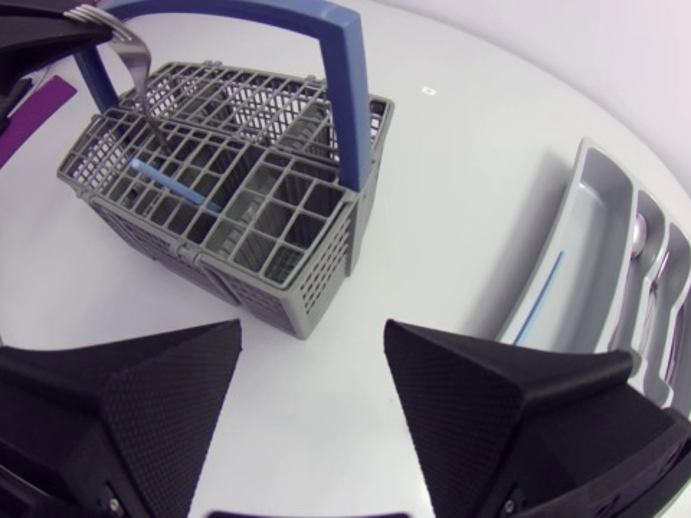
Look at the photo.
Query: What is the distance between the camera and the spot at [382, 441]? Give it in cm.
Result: 21.7 centimeters
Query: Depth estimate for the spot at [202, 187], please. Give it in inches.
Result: 6.8 inches
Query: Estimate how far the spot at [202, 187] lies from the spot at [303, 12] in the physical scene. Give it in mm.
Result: 115 millimeters
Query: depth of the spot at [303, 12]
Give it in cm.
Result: 9.3 centimeters
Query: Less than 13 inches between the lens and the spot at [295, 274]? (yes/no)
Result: yes
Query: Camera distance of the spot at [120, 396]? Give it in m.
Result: 0.040 meters
